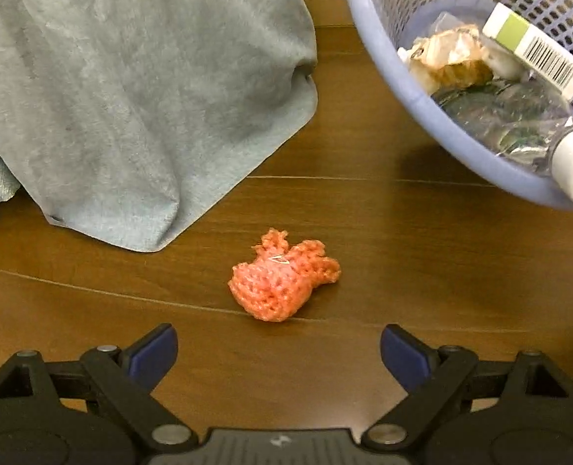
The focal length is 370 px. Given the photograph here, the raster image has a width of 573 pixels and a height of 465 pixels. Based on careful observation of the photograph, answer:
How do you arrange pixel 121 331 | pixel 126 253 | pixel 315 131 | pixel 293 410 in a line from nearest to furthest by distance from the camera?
1. pixel 293 410
2. pixel 121 331
3. pixel 126 253
4. pixel 315 131

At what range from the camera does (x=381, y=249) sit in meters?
0.27

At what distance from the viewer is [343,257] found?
272 millimetres

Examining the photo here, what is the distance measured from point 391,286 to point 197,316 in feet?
0.47

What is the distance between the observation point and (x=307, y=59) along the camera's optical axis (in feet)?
1.17

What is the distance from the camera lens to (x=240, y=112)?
13.10 inches

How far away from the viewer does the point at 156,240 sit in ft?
0.99

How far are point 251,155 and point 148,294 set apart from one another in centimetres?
16.8

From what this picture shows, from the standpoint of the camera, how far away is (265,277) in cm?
22.7

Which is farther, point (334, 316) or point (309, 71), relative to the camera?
point (309, 71)

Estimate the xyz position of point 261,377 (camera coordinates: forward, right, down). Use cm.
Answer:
(22.2, -1.6, 9.5)

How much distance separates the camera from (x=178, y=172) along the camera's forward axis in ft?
1.01

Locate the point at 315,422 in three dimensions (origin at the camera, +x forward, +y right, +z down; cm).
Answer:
(19.8, 1.8, 11.6)

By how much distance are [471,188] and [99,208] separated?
342 millimetres

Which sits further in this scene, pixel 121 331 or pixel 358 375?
pixel 121 331

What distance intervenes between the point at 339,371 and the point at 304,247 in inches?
3.33

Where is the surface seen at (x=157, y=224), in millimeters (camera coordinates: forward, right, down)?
(304, -114, -7)

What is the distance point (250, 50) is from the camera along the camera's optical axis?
0.30m

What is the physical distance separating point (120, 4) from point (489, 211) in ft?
1.11

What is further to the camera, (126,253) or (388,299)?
(126,253)

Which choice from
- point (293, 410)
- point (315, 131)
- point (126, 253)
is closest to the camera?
point (293, 410)

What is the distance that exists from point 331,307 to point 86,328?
0.20m

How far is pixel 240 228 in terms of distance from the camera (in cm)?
30.7
